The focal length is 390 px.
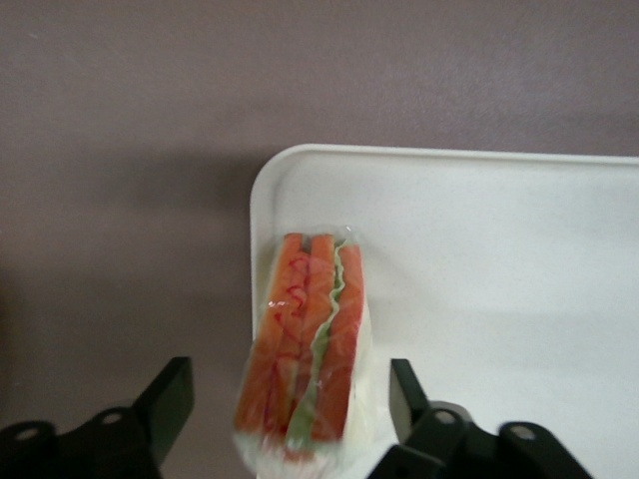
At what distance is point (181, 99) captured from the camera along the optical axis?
216mm

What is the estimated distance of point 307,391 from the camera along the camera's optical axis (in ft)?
0.481

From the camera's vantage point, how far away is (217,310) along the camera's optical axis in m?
0.249

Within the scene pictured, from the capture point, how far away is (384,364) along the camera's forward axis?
9.63 inches

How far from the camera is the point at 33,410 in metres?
0.285

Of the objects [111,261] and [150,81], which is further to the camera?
[111,261]

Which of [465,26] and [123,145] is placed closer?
[465,26]

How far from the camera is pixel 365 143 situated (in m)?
0.214

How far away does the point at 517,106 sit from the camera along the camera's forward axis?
20.1cm

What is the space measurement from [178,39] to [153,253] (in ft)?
0.411

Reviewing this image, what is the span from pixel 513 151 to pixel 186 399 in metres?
0.199

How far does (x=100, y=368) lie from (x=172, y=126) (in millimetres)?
177

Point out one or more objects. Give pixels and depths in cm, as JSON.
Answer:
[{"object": "sandwich", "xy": [310, 338], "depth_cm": 16.6}, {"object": "cream tray", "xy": [498, 259], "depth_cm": 22.2}]

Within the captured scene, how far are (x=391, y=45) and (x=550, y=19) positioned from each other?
7.8cm

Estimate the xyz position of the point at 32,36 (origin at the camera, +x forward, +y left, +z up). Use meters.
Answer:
(0.215, 0.161, 0.116)

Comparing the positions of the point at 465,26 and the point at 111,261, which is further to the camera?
the point at 111,261

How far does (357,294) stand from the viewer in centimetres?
18.4

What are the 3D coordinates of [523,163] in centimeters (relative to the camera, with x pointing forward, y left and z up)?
(20.8, -10.9, 4.4)
